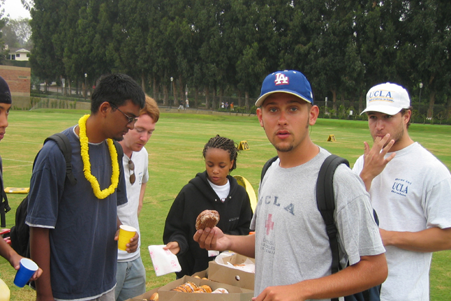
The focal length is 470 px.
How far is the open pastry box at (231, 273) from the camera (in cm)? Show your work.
Endpoints: (208, 263), (254, 274)
True size ≈ 35.6 cm
Apparent size = √((254 - 208)² + (274 - 263)²) = 47 px
Distance from the camera = focal length × true size / apparent size = 470 × 35.6 / 47 = 356.0 cm
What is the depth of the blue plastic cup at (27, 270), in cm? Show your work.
Endpoints: (32, 260), (14, 284)
True size ≈ 17.1 cm
Apparent size = √((32 - 14)² + (284 - 260)²) = 30 px
Distance from the camera = focal length × true size / apparent size = 470 × 17.1 / 30 = 267.9 cm
